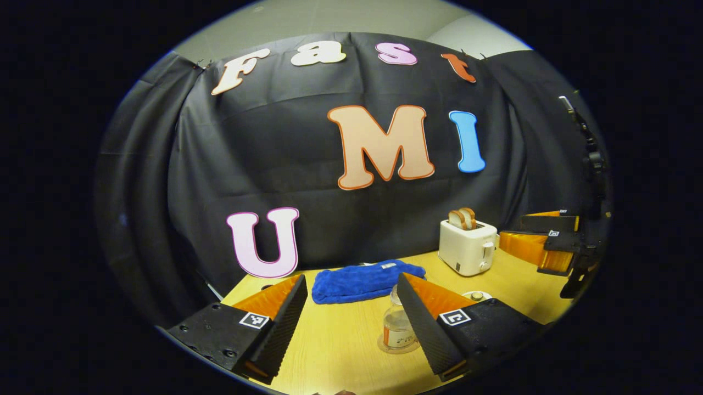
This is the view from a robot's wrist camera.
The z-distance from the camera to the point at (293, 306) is 9.3 centimetres.
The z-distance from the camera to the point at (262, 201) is 53.8 centimetres.
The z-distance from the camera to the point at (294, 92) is 48.2 centimetres.
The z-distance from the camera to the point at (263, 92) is 46.9 centimetres.
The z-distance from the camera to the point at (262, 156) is 51.1 centimetres.
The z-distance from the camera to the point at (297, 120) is 50.2 centimetres.
